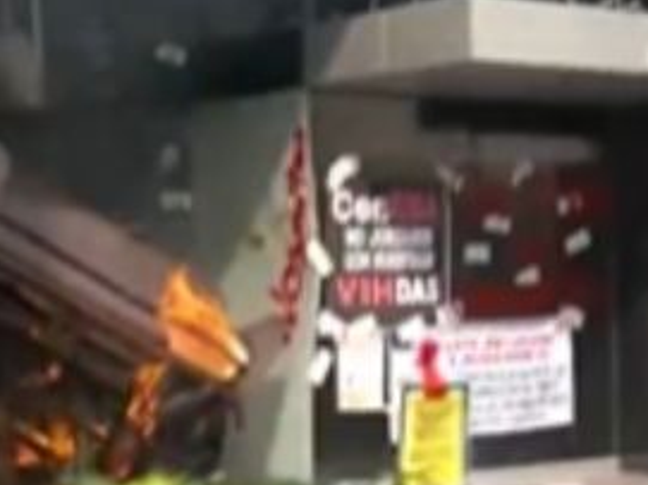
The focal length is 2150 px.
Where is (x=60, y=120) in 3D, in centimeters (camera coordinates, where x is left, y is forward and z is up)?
(143, 1174, 66)

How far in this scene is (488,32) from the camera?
11247 mm

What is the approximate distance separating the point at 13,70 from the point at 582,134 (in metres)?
4.29

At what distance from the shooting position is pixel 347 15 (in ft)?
39.9

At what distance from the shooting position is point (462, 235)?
1331 cm

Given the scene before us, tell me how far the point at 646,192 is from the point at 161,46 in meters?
3.59

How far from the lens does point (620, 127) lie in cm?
1400

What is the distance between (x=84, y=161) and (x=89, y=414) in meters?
1.98

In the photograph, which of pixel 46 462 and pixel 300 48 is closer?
pixel 46 462

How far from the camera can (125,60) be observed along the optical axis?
39.2ft

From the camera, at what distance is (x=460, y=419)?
13068 mm

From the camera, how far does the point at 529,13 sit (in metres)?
11.5

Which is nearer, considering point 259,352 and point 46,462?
point 46,462

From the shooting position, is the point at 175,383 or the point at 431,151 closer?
the point at 175,383

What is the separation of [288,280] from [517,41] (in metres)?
2.07

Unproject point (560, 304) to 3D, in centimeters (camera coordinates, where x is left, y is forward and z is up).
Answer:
(-153, 1389, -40)

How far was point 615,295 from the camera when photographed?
14.2 meters

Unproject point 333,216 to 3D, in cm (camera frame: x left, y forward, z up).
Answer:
(-6, 1250, 15)

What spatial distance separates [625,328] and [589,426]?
0.69 m

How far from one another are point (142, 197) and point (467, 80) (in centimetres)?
199

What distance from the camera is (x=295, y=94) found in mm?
12288
